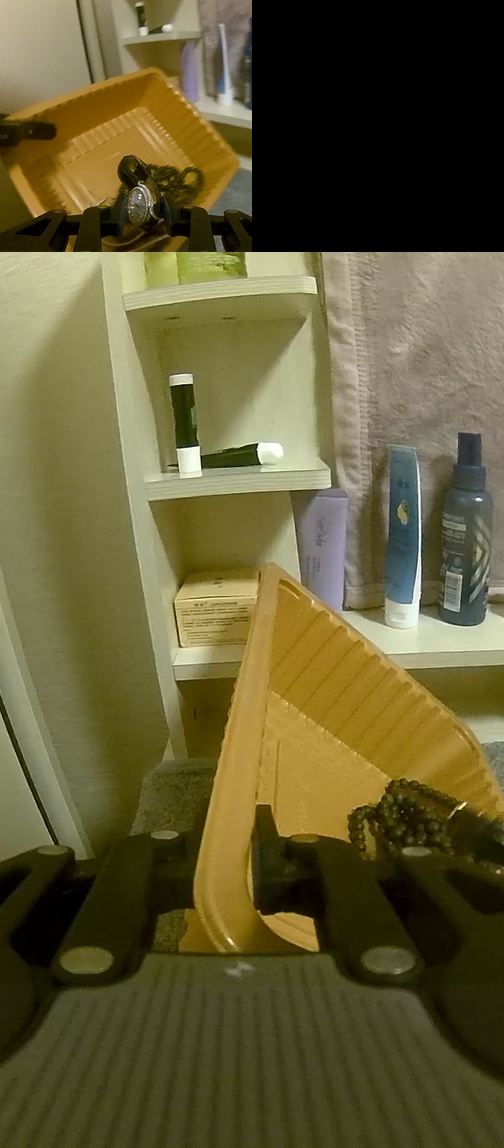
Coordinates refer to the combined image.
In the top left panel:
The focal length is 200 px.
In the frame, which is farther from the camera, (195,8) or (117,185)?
(195,8)

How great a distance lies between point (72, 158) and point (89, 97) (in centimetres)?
8.2

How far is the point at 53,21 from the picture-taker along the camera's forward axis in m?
0.429

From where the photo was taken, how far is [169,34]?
11.55 inches

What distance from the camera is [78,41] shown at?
0.491 metres

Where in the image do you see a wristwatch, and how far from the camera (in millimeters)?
(138, 206), 122 millimeters

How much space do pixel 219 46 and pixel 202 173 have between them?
22.6 cm

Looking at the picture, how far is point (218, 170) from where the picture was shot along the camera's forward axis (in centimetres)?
28.1

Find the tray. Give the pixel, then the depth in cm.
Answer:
(96, 135), 28.7 cm

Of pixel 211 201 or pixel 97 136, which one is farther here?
pixel 97 136

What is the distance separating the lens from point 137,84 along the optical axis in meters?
0.309

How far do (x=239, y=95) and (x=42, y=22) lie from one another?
456 mm

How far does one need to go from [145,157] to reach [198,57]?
0.228m

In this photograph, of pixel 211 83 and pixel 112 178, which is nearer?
pixel 112 178

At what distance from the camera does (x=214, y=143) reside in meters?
0.288

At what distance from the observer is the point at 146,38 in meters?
0.326

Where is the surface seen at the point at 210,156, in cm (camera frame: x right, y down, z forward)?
(13.4, 4.7, 29.6)

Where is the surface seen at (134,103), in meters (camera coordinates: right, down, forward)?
(0.014, -0.037, 0.331)

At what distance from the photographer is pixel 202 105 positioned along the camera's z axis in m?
0.332
